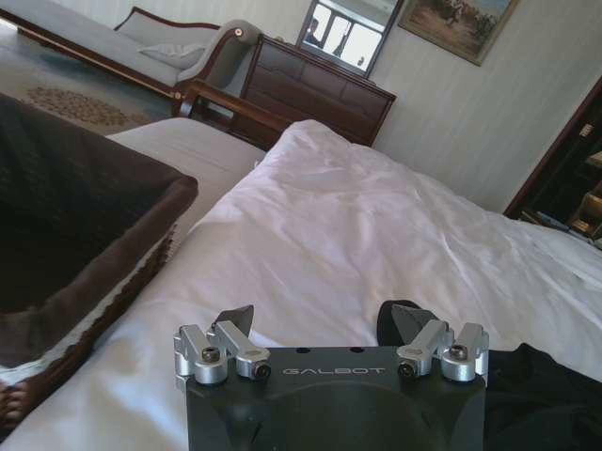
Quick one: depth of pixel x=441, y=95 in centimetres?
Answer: 311
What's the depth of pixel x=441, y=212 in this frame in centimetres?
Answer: 109
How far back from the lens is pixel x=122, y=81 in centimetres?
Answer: 300
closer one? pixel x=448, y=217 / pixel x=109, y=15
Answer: pixel x=448, y=217
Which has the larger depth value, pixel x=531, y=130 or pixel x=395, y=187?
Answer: pixel x=531, y=130
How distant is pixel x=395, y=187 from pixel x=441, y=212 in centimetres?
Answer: 16
